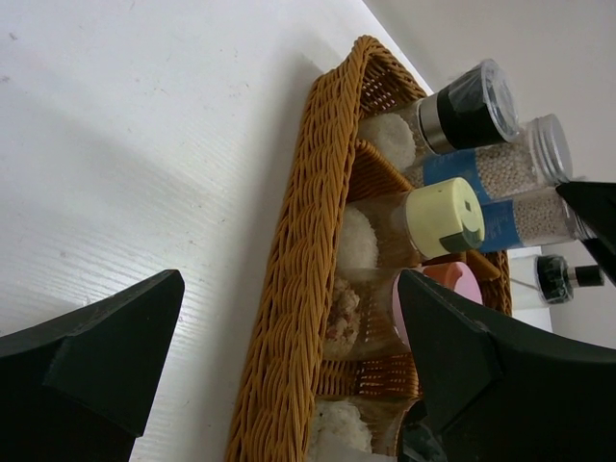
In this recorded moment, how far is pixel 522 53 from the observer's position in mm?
519

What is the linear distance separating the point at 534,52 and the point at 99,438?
0.64m

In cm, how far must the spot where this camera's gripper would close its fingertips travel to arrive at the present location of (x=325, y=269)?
6.5

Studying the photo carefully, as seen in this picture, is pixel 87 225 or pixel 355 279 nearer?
pixel 87 225

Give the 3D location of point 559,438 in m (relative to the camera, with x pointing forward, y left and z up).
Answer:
(0.061, -0.042, -0.033)

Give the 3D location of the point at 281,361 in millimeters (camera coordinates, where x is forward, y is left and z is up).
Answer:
(210, 11, -70)

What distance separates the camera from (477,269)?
402 mm

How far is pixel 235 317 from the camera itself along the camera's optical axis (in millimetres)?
235

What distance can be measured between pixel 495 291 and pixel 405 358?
20.9 cm

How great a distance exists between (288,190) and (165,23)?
0.14 metres

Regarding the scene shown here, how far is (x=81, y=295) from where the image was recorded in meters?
0.18

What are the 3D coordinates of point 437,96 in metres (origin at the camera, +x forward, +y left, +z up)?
(0.287, -0.105, 0.107)

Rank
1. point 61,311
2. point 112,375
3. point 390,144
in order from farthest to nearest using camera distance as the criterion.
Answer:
point 390,144
point 61,311
point 112,375

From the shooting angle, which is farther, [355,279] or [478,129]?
[478,129]

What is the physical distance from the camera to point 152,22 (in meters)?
0.24

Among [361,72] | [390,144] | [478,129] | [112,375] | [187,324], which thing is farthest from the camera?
[390,144]

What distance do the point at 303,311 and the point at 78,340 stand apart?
13.2 centimetres

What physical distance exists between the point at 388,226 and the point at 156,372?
0.573 ft

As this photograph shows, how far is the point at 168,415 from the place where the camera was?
0.19 m

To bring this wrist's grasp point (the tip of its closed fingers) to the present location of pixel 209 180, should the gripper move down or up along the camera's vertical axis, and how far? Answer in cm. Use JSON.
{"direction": "up", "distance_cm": 5.3}

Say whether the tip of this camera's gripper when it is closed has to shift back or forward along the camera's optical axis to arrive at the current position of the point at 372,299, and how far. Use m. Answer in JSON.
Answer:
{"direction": "forward", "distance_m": 0.070}

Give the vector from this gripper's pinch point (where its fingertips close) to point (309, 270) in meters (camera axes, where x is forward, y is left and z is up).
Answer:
(0.067, -0.010, -0.003)

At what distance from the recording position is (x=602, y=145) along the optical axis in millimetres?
630

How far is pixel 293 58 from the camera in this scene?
0.34 m

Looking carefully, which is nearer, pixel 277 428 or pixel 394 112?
pixel 277 428

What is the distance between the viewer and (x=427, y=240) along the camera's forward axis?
237 millimetres

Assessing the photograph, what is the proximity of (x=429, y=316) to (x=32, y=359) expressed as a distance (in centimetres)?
10.0
